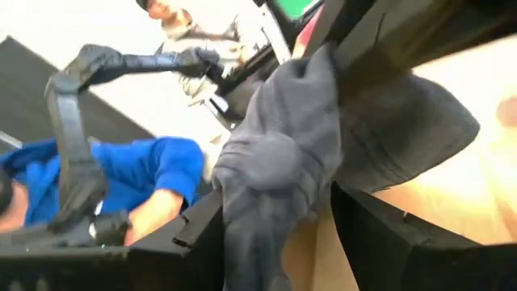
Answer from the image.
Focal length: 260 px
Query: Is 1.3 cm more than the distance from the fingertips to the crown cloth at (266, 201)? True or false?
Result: false
